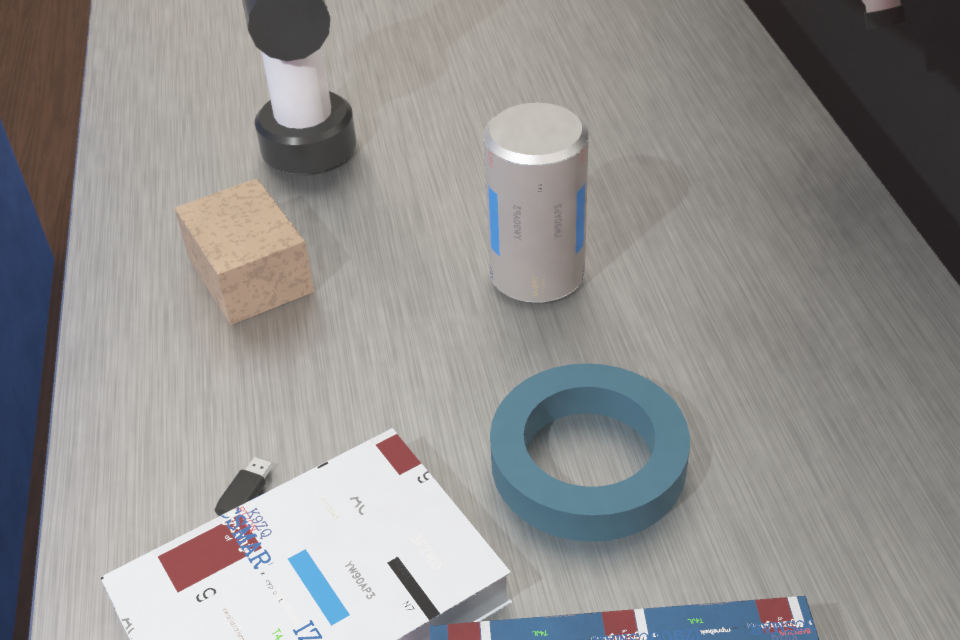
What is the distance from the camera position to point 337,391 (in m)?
0.739

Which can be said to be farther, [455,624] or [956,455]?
[956,455]

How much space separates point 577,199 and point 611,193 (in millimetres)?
141

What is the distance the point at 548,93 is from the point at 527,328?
0.286 m

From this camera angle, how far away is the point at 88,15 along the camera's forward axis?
7.948ft

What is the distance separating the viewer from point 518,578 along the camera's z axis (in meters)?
0.632

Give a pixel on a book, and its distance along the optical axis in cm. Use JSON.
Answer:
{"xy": [320, 561], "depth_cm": 61.1}

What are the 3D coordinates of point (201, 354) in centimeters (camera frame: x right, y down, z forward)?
(-18.4, 2.3, 76.8)

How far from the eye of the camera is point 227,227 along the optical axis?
78.9 centimetres

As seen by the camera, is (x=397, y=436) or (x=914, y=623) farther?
(x=397, y=436)

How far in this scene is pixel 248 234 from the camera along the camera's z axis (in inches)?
30.83

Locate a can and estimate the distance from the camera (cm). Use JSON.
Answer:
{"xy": [536, 200], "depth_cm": 72.6}

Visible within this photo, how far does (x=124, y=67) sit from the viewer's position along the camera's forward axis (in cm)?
103.8

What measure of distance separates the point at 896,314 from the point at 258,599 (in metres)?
0.450

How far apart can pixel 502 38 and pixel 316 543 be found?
1.896 ft

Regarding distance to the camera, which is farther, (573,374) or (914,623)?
(573,374)

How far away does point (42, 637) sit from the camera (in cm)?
61.7

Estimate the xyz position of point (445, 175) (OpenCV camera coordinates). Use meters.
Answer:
(-0.027, -0.112, 0.901)

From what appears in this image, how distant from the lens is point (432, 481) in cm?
64.7
